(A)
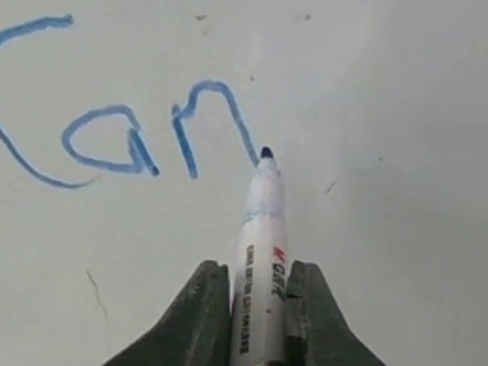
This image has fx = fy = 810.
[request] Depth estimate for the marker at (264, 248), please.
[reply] Maybe 14.7 centimetres.
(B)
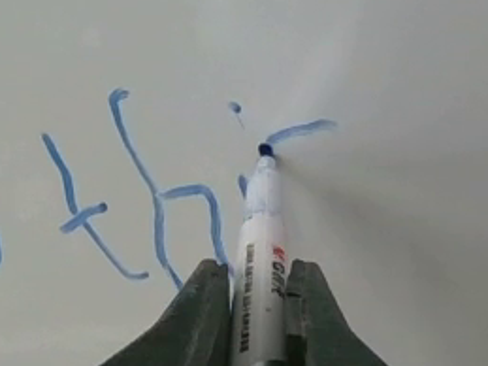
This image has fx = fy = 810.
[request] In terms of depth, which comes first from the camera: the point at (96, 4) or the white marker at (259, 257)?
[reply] Pretty sure it's the white marker at (259, 257).
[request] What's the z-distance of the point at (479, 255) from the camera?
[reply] The depth is 19.3 centimetres.
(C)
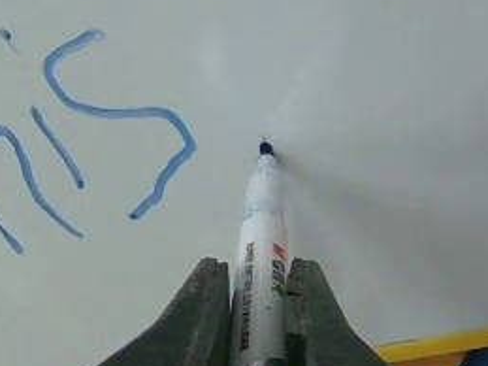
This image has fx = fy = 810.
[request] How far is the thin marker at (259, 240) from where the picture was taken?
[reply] It's about 14.8 centimetres away.
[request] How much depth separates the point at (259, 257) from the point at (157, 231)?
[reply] Estimated 7.0 centimetres.
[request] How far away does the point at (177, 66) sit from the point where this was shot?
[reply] Close to 18.5 centimetres.
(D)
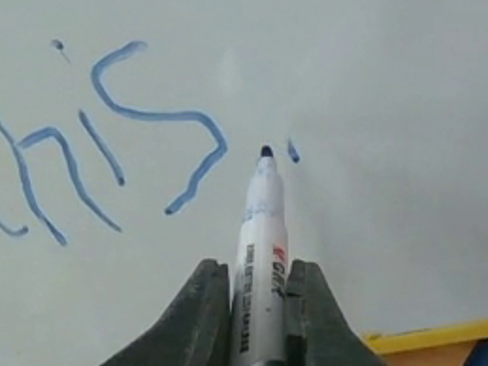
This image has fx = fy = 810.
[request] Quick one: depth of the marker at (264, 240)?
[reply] 14.9 centimetres or so.
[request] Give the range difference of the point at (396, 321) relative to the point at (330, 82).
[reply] The gap is 3.4 centimetres.
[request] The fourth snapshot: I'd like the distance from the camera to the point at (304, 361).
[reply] About 9.8 centimetres from the camera.
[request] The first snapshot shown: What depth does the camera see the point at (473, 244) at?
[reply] Roughly 21.8 centimetres.
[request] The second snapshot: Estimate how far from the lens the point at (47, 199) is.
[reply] The depth is 21.6 centimetres.
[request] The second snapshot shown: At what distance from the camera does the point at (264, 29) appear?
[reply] Looks like 17.4 centimetres.
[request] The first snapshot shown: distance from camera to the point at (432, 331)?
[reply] Looks like 23.5 centimetres.
